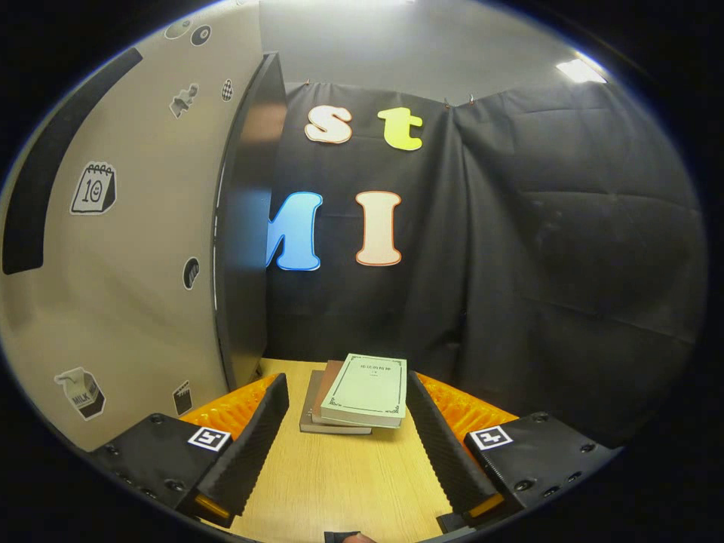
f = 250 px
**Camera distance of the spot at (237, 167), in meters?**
0.313 m

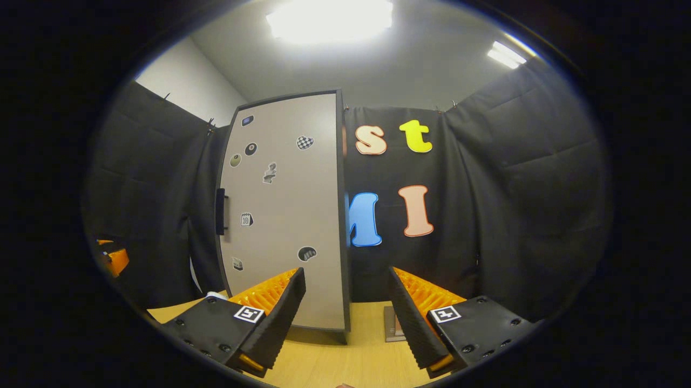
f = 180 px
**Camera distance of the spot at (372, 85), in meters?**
1.884 m

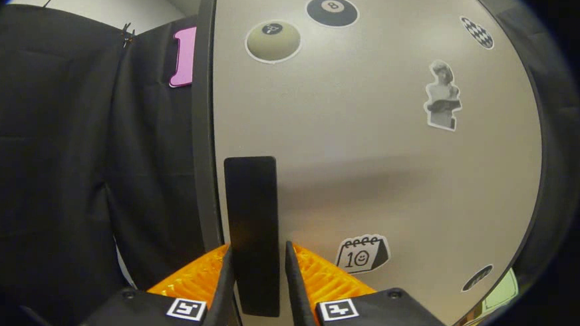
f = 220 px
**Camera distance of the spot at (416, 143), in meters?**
0.135 m

